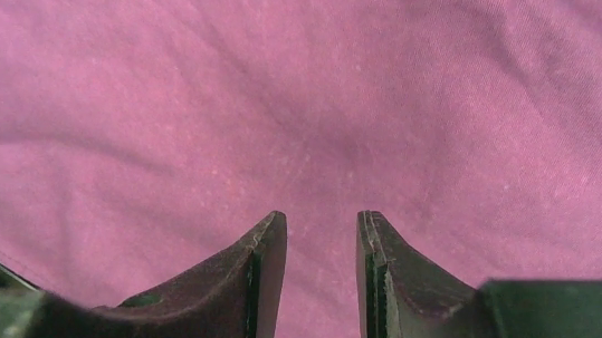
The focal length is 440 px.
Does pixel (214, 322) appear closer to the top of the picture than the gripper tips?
No.
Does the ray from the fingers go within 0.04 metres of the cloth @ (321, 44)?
Yes.
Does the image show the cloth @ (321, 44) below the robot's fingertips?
No.
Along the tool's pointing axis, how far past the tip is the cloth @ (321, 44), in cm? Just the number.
6.7
